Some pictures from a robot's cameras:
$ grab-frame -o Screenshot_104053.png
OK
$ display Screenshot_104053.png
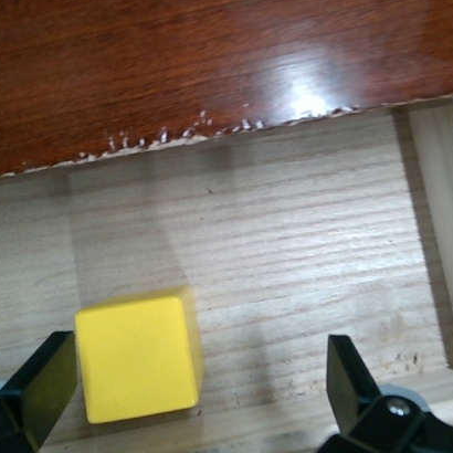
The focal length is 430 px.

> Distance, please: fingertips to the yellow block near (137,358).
4.3 cm
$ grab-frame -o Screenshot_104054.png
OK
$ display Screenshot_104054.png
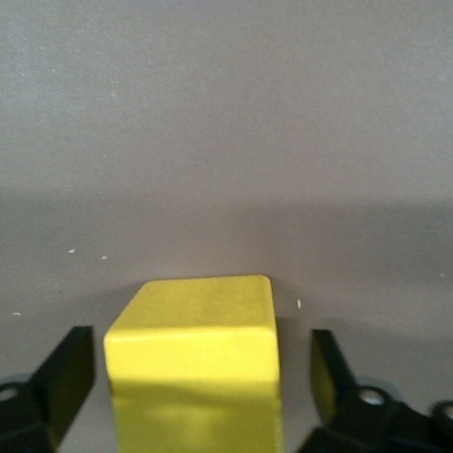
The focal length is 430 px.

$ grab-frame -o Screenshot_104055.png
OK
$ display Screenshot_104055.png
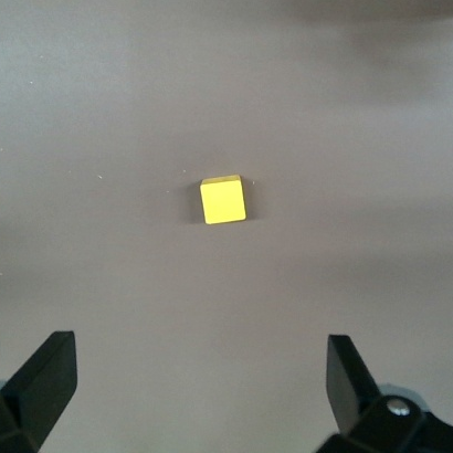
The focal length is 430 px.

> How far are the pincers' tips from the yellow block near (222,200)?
35.6 cm
